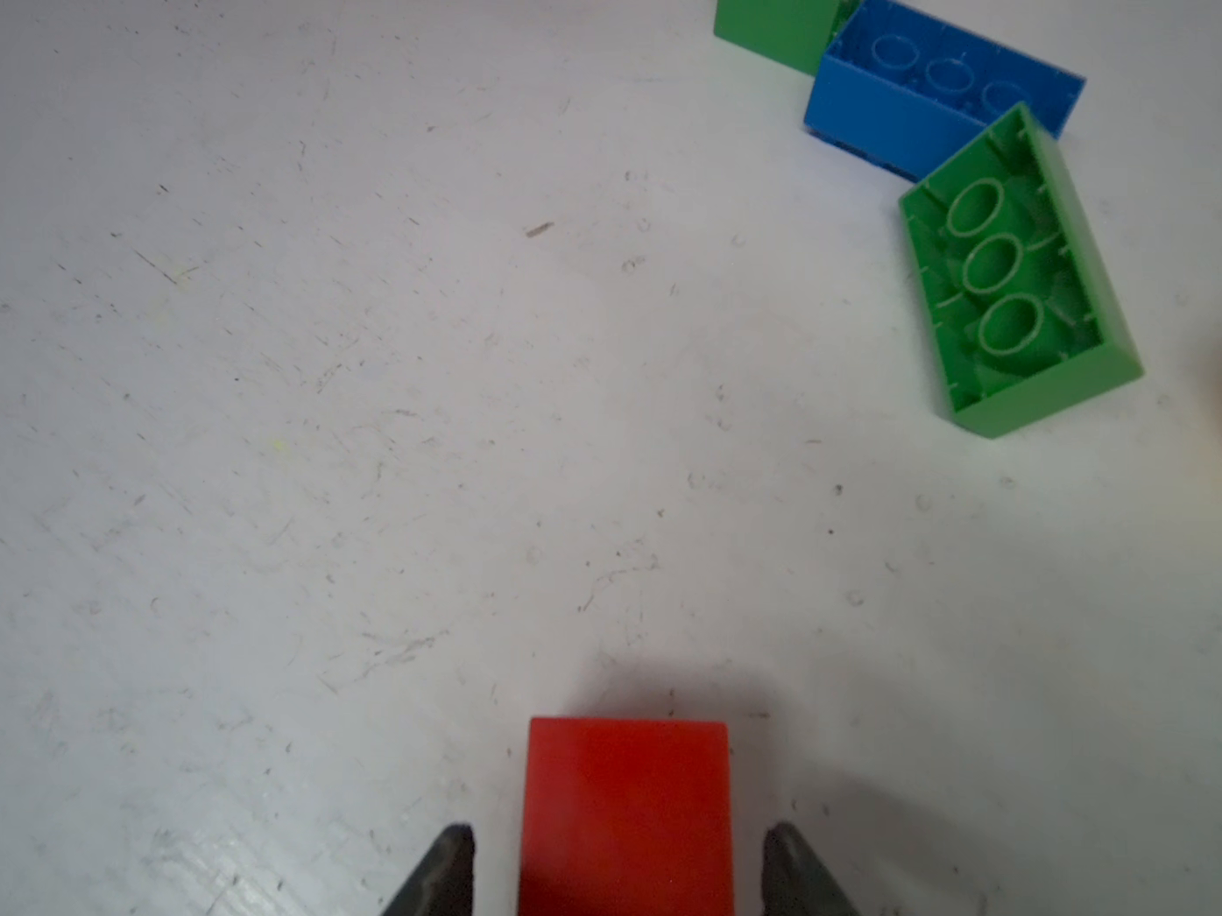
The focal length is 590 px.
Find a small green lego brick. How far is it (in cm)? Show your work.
Position in the image: (1017, 290)
Opposite edges: (956, 154), (1055, 412)
Size in pixels = sqrt((1055 - 956)^2 + (412 - 154)^2) = 276 px
Real size: about 6.7 cm
Distance = focal length * real size / size in pixels = 590 * 6.7 / 276 = 14.3 cm
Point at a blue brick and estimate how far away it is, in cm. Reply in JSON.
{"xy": [917, 81], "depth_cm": 16.2}
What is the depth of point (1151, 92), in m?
0.190
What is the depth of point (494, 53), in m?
0.193
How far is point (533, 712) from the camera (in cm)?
12.4
